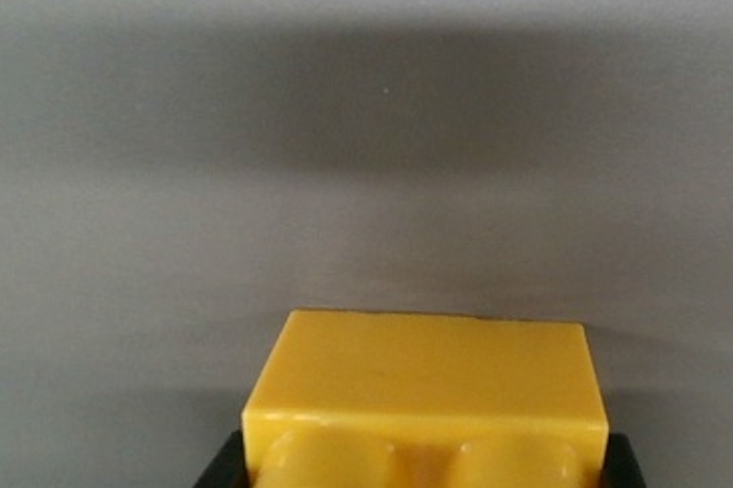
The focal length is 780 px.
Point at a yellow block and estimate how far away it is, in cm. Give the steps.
Pixel: (442, 436)
Edges: (247, 463), (596, 480)
Span in the image = sqrt((596 - 247)^2 + (480 - 463)^2) = 349 px
True span: about 5.9 cm
Distance = focal length * true span / span in the image = 780 * 5.9 / 349 = 13.2 cm
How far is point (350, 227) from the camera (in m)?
0.156
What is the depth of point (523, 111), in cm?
14.9
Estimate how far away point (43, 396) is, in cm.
16.7
